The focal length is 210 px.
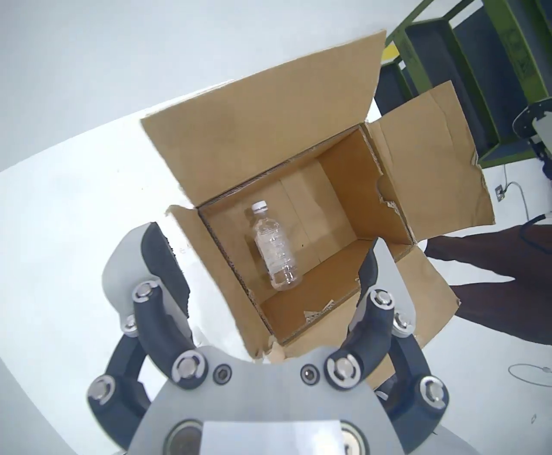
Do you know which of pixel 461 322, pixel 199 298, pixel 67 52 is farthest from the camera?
pixel 461 322

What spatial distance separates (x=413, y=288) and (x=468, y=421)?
233.2cm

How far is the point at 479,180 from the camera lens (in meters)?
0.295

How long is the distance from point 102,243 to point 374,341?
1.515ft

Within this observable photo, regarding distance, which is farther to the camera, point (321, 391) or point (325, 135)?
point (325, 135)

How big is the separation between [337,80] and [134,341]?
311mm

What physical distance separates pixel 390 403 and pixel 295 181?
442 mm

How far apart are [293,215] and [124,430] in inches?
17.34

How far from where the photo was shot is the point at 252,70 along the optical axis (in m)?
1.071

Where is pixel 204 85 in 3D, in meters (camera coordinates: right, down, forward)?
(-0.321, -0.724, 1.003)

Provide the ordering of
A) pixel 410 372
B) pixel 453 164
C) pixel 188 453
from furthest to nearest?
pixel 453 164, pixel 410 372, pixel 188 453

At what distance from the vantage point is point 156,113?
0.167 meters

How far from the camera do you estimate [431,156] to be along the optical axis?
31.4 centimetres

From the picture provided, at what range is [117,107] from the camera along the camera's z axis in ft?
2.936

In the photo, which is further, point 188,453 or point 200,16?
point 200,16

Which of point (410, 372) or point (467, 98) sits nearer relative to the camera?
point (410, 372)

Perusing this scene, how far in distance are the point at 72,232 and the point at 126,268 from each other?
40.3cm

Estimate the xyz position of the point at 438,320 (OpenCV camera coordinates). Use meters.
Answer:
(0.268, 0.143, 0.309)

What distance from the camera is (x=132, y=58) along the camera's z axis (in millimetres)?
909

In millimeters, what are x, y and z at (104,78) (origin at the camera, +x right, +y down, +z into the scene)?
(-756, -697, 877)

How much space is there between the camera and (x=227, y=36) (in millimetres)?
1035

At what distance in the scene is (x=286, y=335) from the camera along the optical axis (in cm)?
30.9

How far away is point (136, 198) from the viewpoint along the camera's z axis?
38.9 cm
